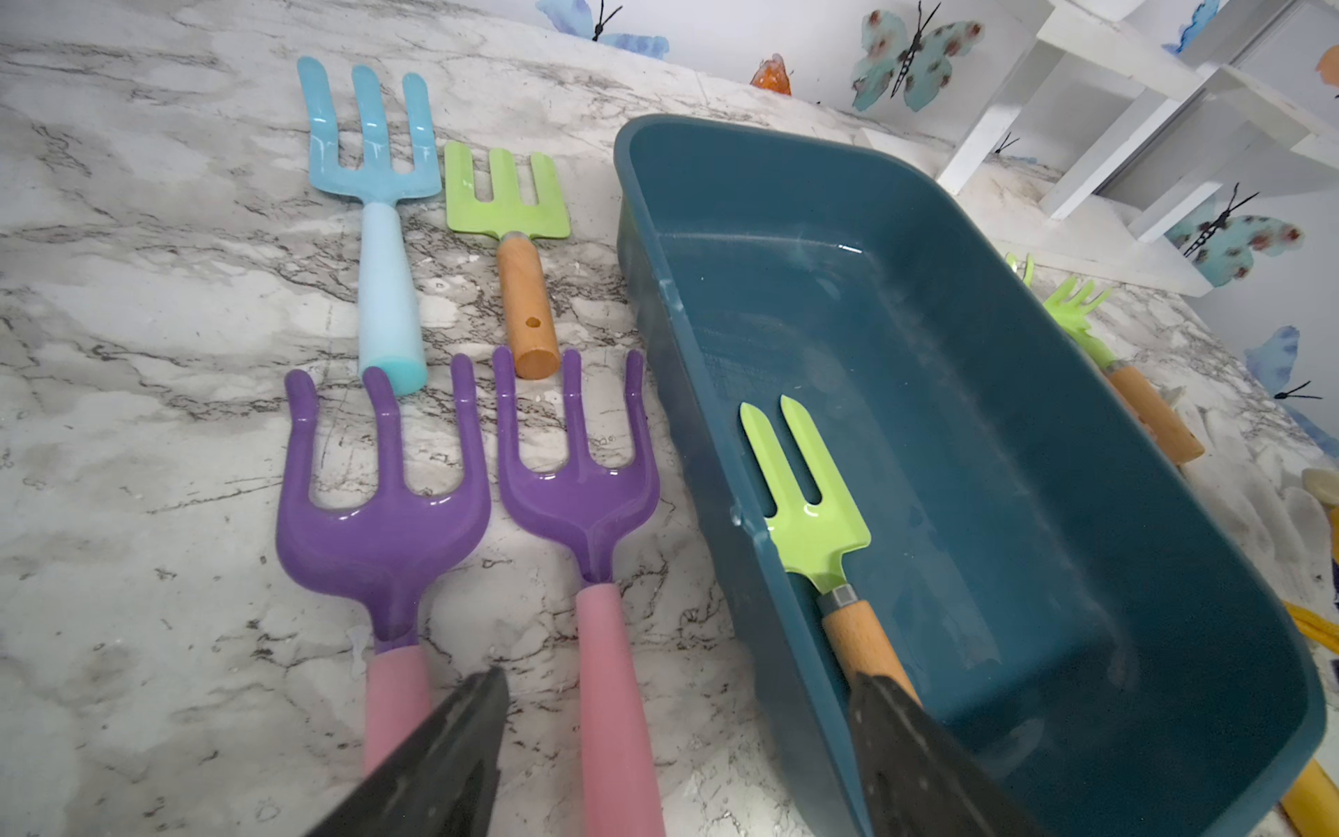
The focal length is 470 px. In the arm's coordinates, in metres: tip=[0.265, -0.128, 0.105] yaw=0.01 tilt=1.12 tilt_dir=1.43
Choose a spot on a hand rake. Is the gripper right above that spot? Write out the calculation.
Hand rake: at (388, 300)
Going straight down, the gripper lands at: (609, 729)
Offset right in the image ≈ -0.112 m
Offset up in the image ≈ 0.148 m
Image right, in the arm's axes = (cos(yaw), sin(yaw)) = (cos(0.01), sin(0.01)) = (1.000, 0.010)
Image up, in the arm's axes = (-sin(yaw), cos(yaw)) = (-0.010, 1.000)
Move = offset right * image right + offset up * image up = -0.112 * (1.000, 0.010) + 0.148 * (-0.010, 1.000) = (-0.113, 0.147) m
Target = tip + move = (0.265, -0.128) + (-0.113, 0.147) = (0.152, 0.019) m
Distance to move = sqrt((-0.113)^2 + 0.147^2) = 0.185 m
Lined up (within 0.02 m)? 0.185 >= 0.02, so no
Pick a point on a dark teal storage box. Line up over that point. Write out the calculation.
Dark teal storage box: at (1095, 637)
Going straight down, the gripper lands at: (609, 729)
Offset right in the image ≈ 0.257 m
Offset up in the image ≈ 0.044 m
Image right, in the arm's axes = (cos(yaw), sin(yaw)) = (cos(0.01), sin(0.01)) = (1.000, 0.010)
Image up, in the arm's axes = (-sin(yaw), cos(yaw)) = (-0.010, 1.000)
Move = offset right * image right + offset up * image up = 0.257 * (1.000, 0.010) + 0.044 * (-0.010, 1.000) = (0.257, 0.047) m
Target = tip + move = (0.265, -0.128) + (0.257, 0.047) = (0.522, -0.081) m
Distance to move = sqrt(0.257^2 + 0.047^2) = 0.261 m
Lined up to begin with (within 0.02 m)? 0.261 >= 0.02, so no
